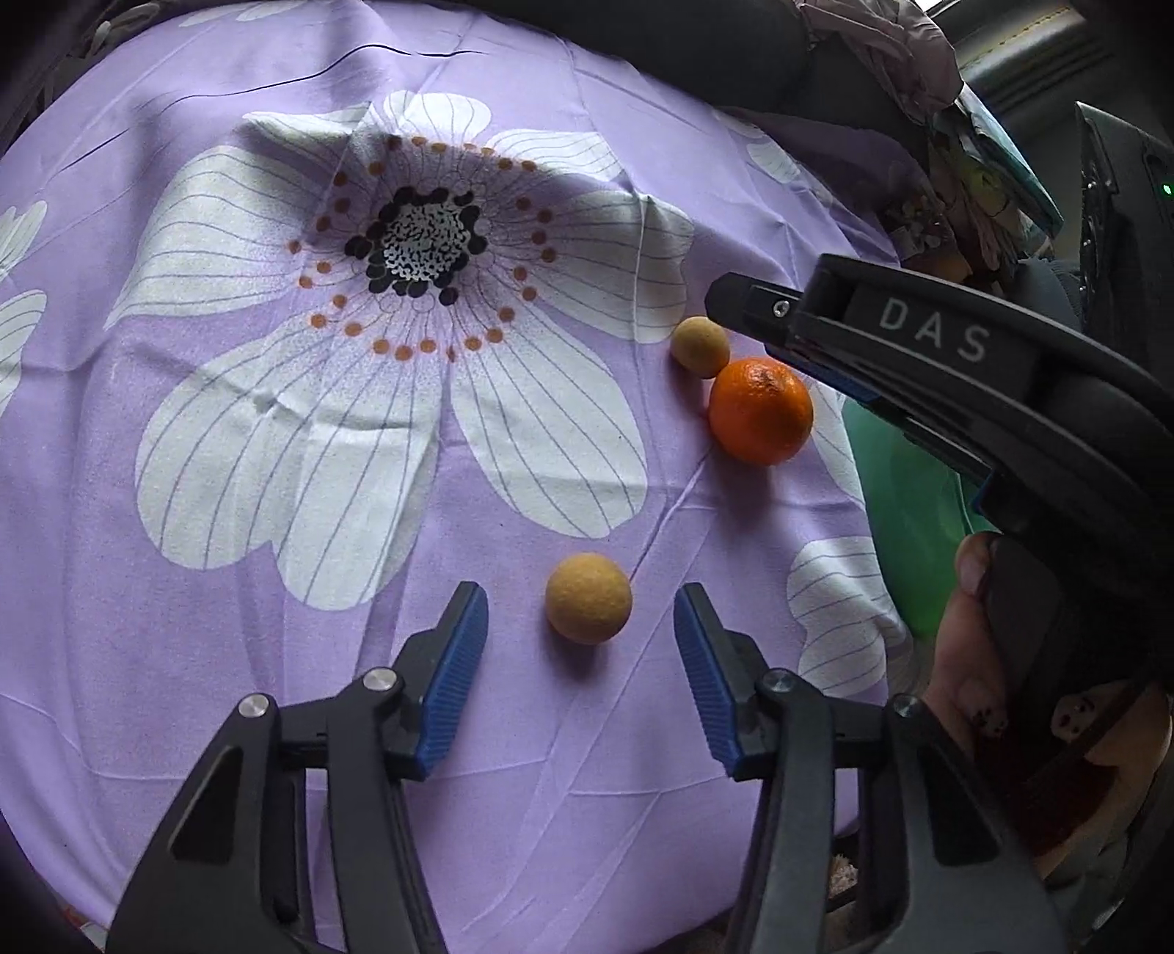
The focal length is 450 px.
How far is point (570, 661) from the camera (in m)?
0.130
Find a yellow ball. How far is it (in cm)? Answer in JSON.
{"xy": [588, 599], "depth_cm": 12.1}
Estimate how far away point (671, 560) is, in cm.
16.0
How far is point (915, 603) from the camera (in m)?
0.174
